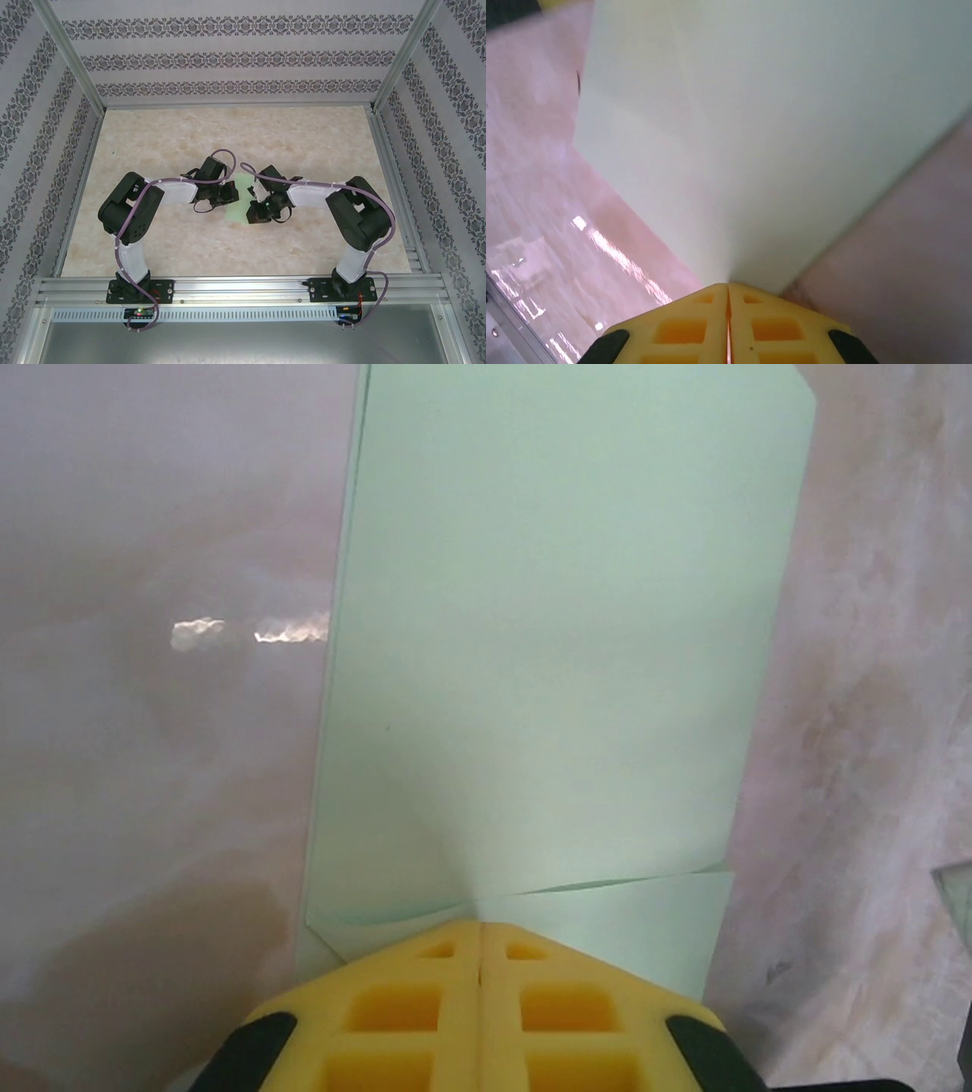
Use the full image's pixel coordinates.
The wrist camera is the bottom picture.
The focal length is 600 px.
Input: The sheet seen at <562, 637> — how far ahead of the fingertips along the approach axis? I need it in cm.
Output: 2.2 centimetres from the fingertips.
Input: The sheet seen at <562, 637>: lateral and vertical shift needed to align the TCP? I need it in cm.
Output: That's 1.3 centimetres to the right and 4.4 centimetres up.
